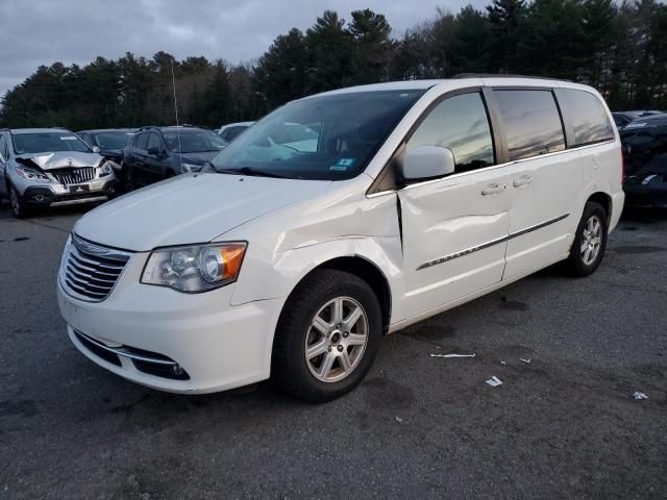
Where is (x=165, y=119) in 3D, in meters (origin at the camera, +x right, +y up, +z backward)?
(-11.96, 9.30, -40.19)

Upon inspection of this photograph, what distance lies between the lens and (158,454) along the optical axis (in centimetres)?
271

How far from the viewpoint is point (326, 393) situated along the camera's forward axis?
121 inches

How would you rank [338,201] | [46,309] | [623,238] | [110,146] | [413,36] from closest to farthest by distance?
[338,201], [46,309], [623,238], [110,146], [413,36]

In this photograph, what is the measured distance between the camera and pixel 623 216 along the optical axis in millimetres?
8703

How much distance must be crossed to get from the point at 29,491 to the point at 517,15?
124ft

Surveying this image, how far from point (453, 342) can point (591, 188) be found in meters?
2.13

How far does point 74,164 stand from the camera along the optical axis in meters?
10.6

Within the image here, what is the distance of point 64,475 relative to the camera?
101 inches

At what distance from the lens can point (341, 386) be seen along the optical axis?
123 inches

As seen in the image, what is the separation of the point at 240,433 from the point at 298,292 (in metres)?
0.78

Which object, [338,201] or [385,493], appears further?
[338,201]

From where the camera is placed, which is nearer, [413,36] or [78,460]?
[78,460]

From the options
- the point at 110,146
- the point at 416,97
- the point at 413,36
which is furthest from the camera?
the point at 413,36

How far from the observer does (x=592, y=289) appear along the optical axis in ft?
16.4

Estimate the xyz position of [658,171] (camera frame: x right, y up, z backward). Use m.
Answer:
(4.46, 1.08, -7.76)

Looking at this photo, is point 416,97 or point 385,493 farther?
point 416,97

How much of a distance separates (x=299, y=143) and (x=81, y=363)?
205cm

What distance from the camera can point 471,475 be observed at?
249cm

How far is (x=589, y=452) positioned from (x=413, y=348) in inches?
55.6

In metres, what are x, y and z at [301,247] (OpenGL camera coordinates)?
(-0.16, 0.01, -2.85)

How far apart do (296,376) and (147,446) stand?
801 millimetres

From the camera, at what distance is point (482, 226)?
378cm
